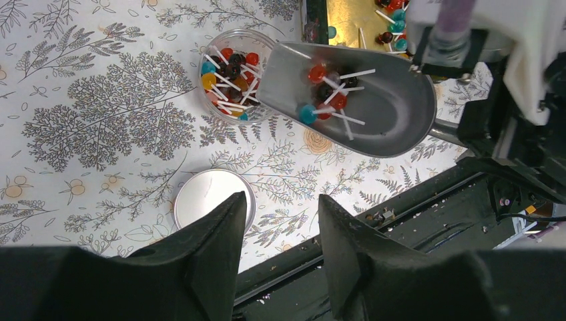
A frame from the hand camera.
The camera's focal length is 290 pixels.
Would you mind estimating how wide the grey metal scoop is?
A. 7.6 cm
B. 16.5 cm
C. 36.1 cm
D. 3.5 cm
A
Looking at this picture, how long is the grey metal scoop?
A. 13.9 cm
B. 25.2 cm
A
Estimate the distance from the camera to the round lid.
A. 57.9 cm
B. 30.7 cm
B
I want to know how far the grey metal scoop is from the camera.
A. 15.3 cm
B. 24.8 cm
B
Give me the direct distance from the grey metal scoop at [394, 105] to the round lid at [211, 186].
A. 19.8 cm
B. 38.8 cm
A
